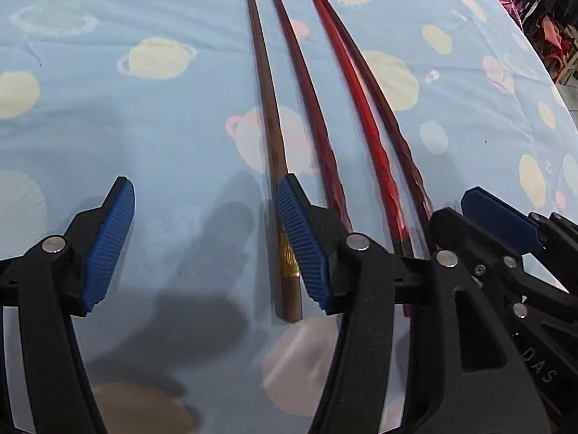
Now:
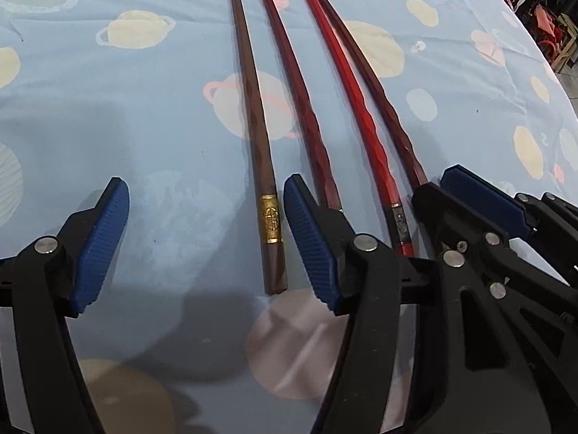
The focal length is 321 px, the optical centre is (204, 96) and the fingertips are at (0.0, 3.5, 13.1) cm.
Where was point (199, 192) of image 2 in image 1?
[223, 229]
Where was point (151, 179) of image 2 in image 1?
[176, 215]
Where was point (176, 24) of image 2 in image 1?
[198, 54]
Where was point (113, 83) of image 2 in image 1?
[135, 115]
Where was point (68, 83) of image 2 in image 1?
[90, 113]
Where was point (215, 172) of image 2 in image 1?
[238, 210]
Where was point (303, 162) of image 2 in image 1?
[320, 199]
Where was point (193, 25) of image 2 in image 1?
[214, 55]
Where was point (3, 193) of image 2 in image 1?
[27, 224]
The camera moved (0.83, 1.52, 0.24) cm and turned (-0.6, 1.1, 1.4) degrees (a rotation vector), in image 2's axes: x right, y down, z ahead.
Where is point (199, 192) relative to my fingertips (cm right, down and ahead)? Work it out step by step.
Same point in image 1: (223, 229)
Lens distortion: too large to triangulate
Depth ~ 12.6 cm
Right of the camera = (x - centre x) * depth / focal length = (199 - 204) * 12.6 / 321 = -0.2 cm
Down from the camera = (y - centre y) * depth / focal length = (192 - 96) * 12.6 / 321 = 3.8 cm
From the fingertips = (right, down, depth) - fingertips = (-0.2, 3.8, 12.6) - (0.0, 3.5, 13.1) = (-0.2, 0.3, -0.5) cm
Would the fingertips close on that exact spot? yes
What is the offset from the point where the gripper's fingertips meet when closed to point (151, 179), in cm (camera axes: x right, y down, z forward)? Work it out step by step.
Same point in image 1: (176, 215)
Lens distortion: too large to triangulate
Depth ~ 12.8 cm
Right of the camera = (x - centre x) * depth / focal length = (151 - 204) * 12.8 / 321 = -2.1 cm
Down from the camera = (y - centre y) * depth / focal length = (179 - 96) * 12.8 / 321 = 3.3 cm
From the fingertips = (right, down, depth) - fingertips = (-2.1, 3.3, 12.8) - (0.0, 3.5, 13.1) = (-2.1, -0.2, -0.3) cm
Would the fingertips close on that exact spot? maybe
